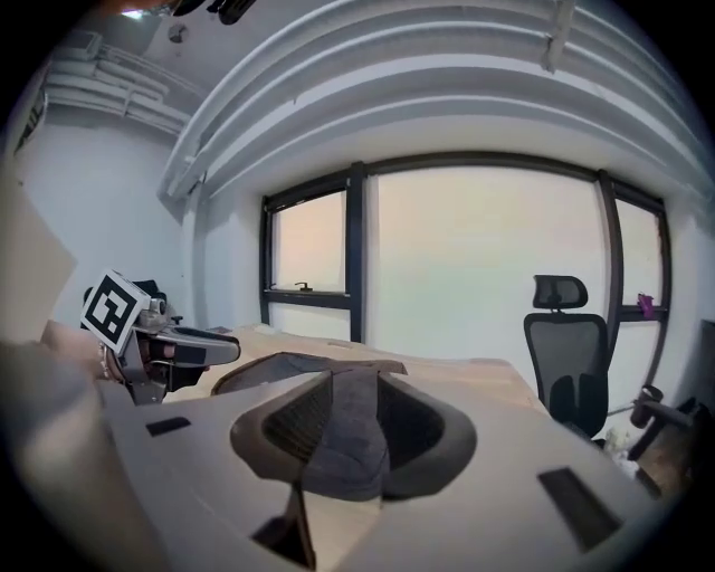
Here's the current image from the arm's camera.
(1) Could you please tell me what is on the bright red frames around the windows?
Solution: The window frames are actually dark, nearly black, rather than bright red.
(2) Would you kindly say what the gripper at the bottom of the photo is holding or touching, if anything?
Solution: A dark grey piece of fabric
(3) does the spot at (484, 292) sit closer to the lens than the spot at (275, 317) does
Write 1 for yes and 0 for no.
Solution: 1
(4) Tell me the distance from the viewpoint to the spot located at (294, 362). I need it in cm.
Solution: 45.2 centimetres.
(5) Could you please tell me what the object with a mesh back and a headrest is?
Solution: An office chair
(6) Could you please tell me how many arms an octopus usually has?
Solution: An octopus usually has eight arms.
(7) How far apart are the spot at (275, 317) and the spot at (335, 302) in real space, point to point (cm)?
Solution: 66.5 centimetres.
